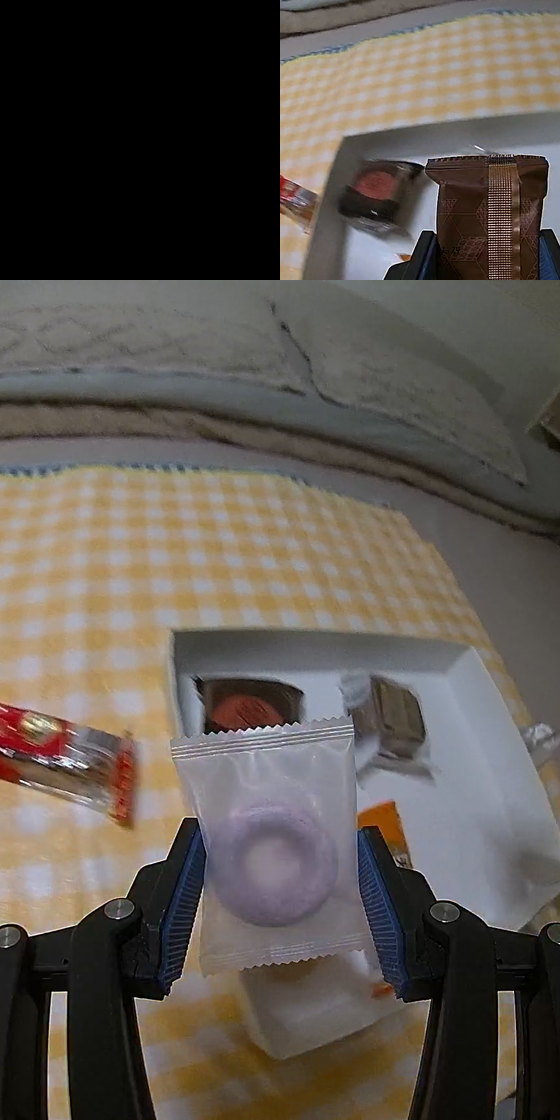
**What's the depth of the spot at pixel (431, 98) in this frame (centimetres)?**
The spot at pixel (431, 98) lies at roughly 43.2 cm from the camera.

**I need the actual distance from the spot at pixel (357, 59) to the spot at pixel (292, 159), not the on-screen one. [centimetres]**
A string stretched from the spot at pixel (357, 59) to the spot at pixel (292, 159) would measure 23.9 cm.

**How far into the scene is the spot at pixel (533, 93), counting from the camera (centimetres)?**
The distance between the lens and the spot at pixel (533, 93) is 38.5 cm.

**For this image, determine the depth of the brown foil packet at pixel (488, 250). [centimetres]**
In this image, the depth of the brown foil packet at pixel (488, 250) is roughly 9.8 cm.

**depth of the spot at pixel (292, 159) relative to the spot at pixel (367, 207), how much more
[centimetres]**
Seen from the camera, the spot at pixel (292, 159) lies further off than the spot at pixel (367, 207) by about 14.2 cm.

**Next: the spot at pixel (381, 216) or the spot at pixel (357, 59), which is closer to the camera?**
Between the spot at pixel (381, 216) and the spot at pixel (357, 59), the lens is nearest to the spot at pixel (381, 216).

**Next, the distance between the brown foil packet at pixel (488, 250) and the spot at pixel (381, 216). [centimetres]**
In the real scene, the brown foil packet at pixel (488, 250) and the spot at pixel (381, 216) are separated by 20.7 cm, point to point.

